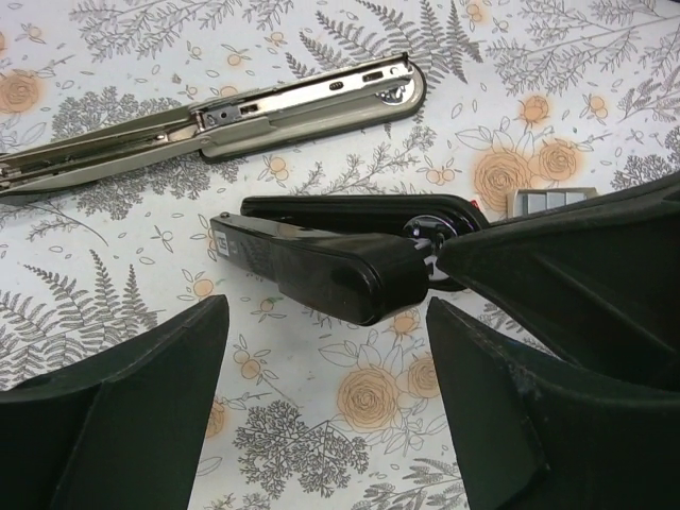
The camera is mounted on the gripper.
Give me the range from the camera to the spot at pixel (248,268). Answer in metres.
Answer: approx. 0.212 metres
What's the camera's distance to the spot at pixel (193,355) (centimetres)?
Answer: approx. 11.4 centimetres
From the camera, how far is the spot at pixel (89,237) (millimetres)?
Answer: approx. 271 millimetres
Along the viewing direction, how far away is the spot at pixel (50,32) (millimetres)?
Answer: approx. 281 millimetres
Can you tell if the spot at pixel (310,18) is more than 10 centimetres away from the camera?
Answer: yes
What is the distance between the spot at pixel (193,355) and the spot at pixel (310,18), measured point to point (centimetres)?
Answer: approx. 26.1 centimetres
